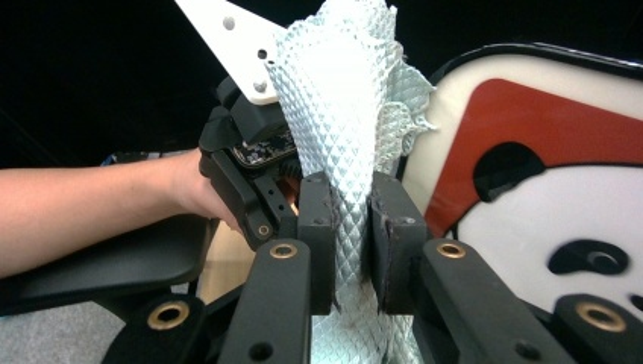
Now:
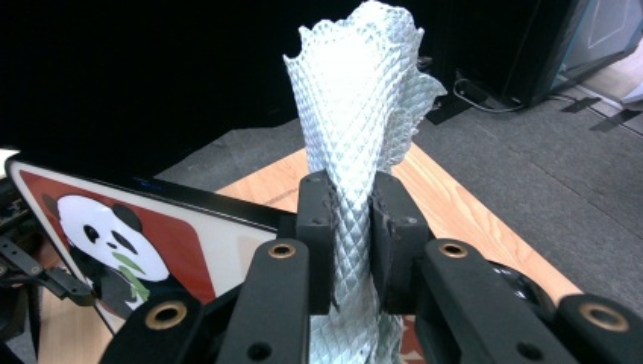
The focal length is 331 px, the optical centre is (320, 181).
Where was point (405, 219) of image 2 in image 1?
on the gripper
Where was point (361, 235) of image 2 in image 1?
moved
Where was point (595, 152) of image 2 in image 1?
out of view
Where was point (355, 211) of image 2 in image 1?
moved
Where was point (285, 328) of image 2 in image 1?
on the gripper
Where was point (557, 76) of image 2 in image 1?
out of view
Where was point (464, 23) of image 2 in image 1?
out of view
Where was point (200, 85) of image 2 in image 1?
hidden
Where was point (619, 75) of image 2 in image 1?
out of view
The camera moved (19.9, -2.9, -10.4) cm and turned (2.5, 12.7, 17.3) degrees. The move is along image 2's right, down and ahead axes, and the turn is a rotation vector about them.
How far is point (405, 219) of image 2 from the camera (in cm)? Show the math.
Match in image 1: it moves with the camera, so can't triangulate
Estimated depth ≈ 7.8 cm
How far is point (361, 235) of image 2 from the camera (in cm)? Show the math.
Match in image 1: it moved, so can't triangulate
Estimated depth ≈ 9.3 cm
